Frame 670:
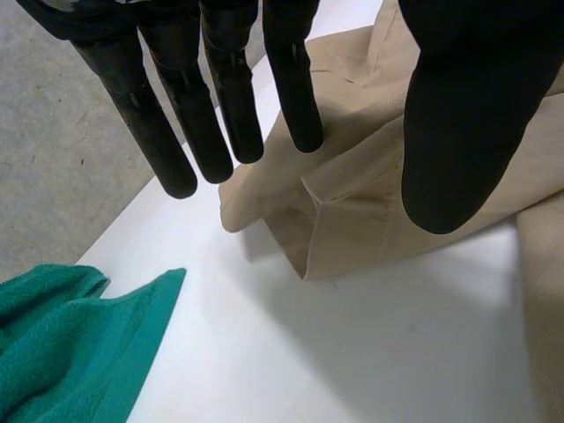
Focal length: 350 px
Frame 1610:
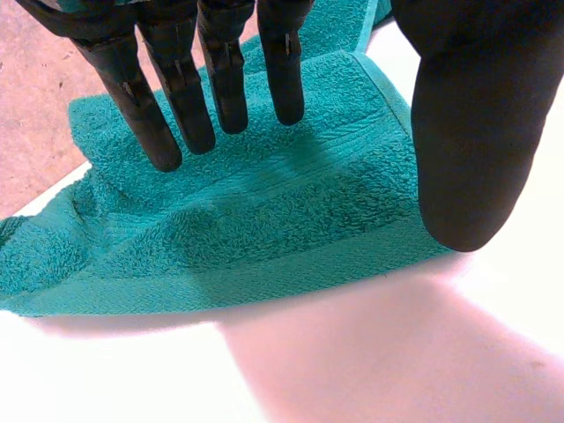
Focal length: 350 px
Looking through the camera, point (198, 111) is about 14 cm away.
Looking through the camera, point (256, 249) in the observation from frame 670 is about 26 cm away.
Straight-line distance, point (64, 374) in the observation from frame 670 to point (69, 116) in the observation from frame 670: 41 cm.
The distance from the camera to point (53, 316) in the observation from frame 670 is 31 cm.
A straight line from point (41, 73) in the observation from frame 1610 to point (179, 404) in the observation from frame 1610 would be 52 cm long.
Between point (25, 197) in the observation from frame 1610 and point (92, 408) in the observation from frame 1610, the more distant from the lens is point (25, 197) in the observation from frame 1610.
